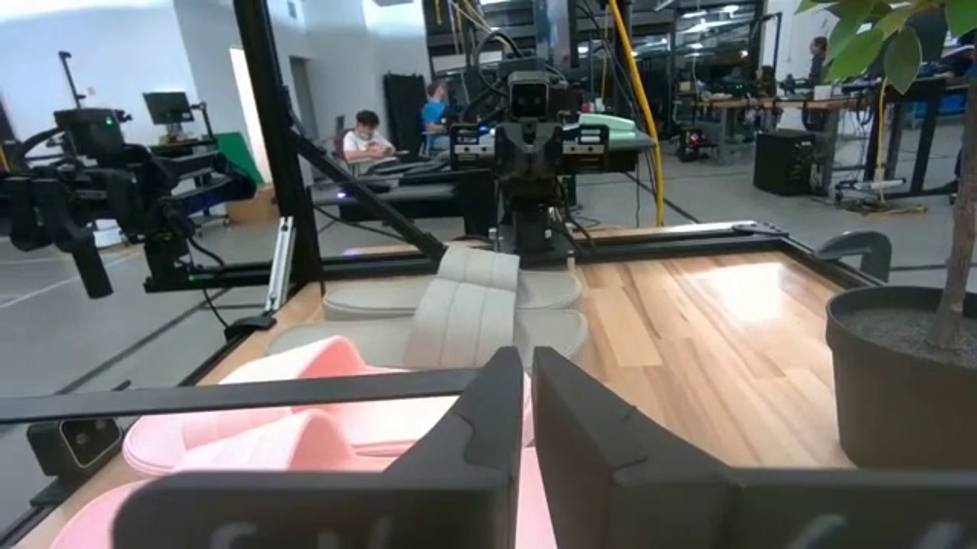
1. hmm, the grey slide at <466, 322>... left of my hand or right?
left
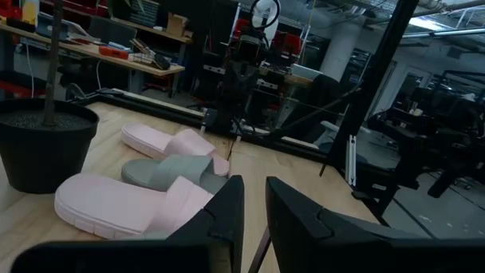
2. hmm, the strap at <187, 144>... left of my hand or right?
left
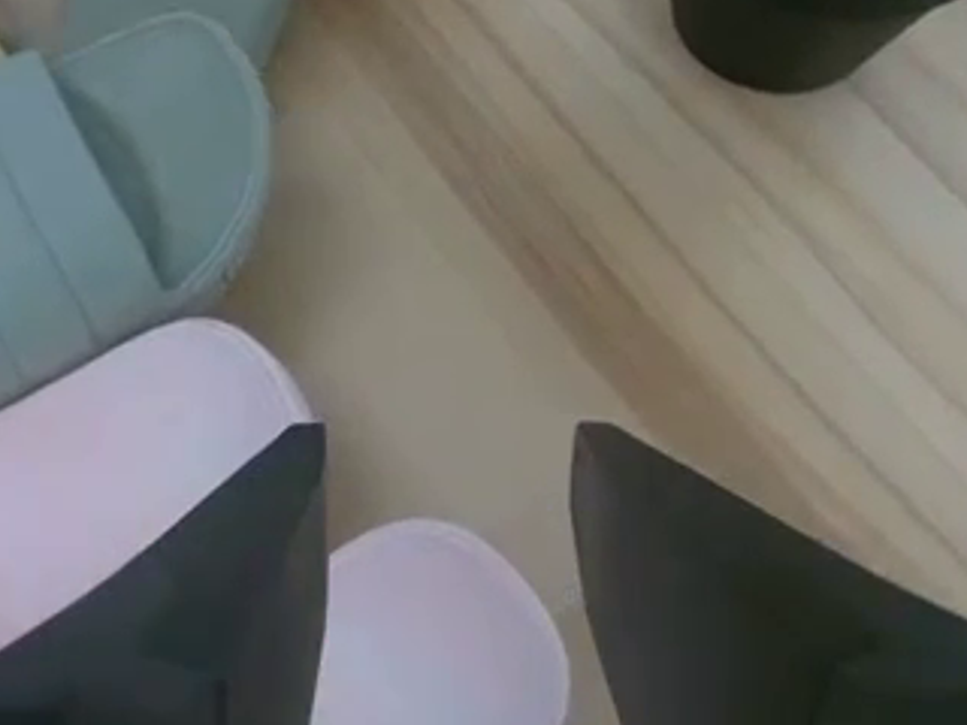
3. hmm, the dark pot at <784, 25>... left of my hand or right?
right
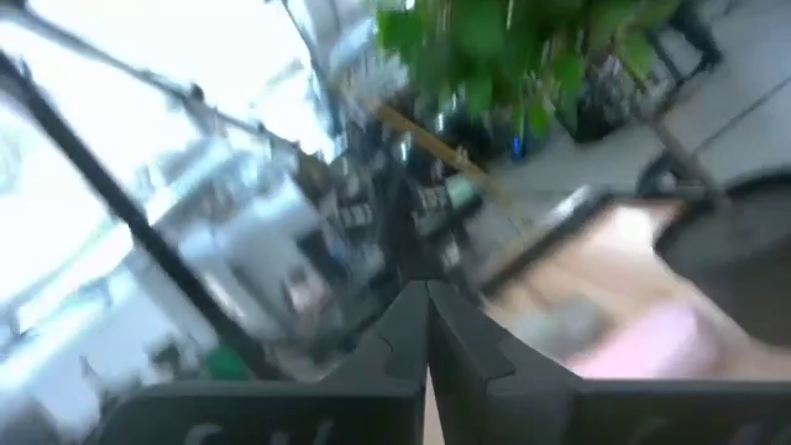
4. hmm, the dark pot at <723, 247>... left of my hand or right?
right
